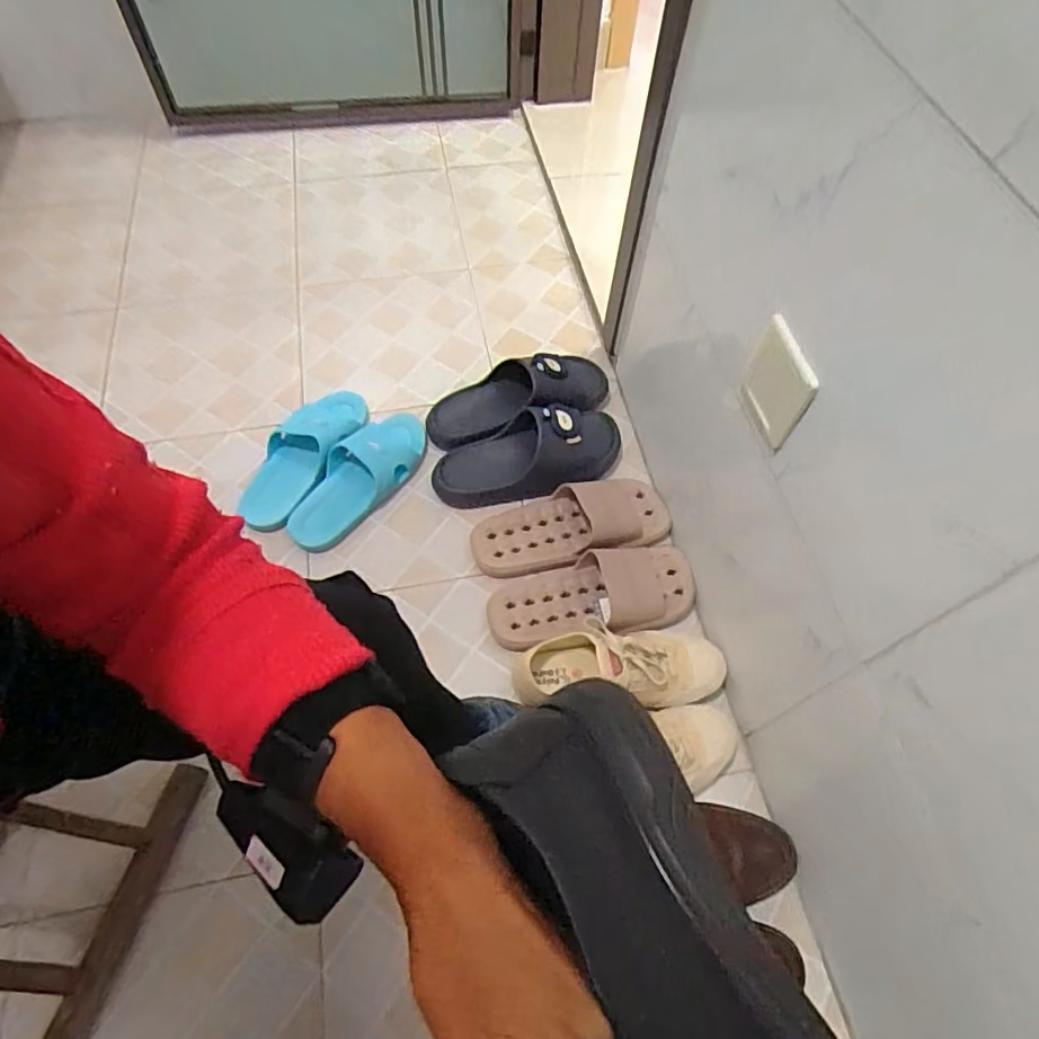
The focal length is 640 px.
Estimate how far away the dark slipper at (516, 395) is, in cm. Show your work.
Edges: (425, 423), (604, 372)
Real size across the line of sight ~ 27.6 cm
Size in pixels = sqrt((604 - 425)**2 + (423 - 372)**2) = 186 px
Distance from the camera = focal length * real size / size in pixels = 640 * 27.6 / 186 = 95.0 cm
